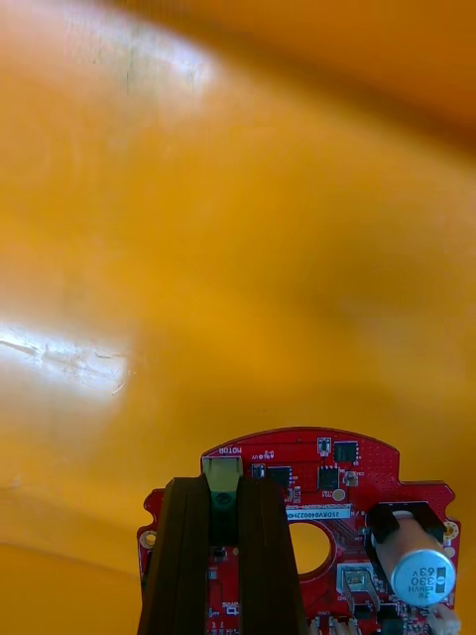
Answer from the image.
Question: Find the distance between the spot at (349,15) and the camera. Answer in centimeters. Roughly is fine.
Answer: 11 cm

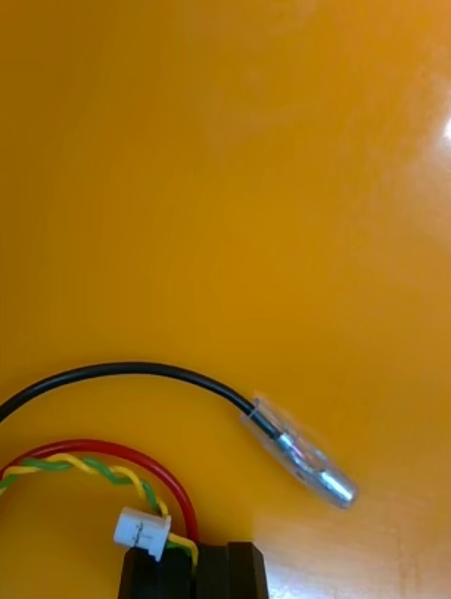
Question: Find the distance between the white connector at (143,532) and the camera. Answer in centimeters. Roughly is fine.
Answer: 10 cm

